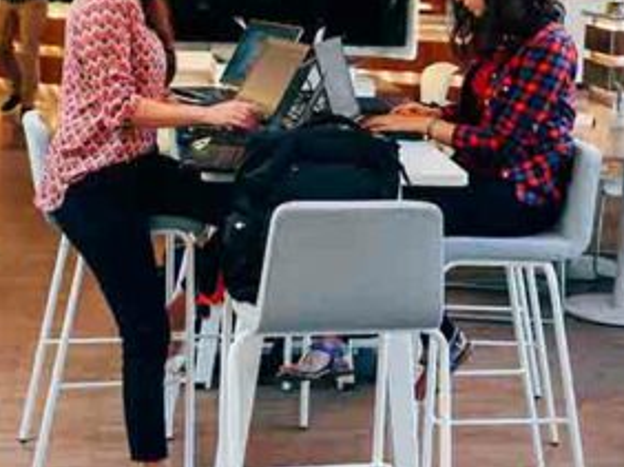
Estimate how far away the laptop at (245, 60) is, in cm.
437.7
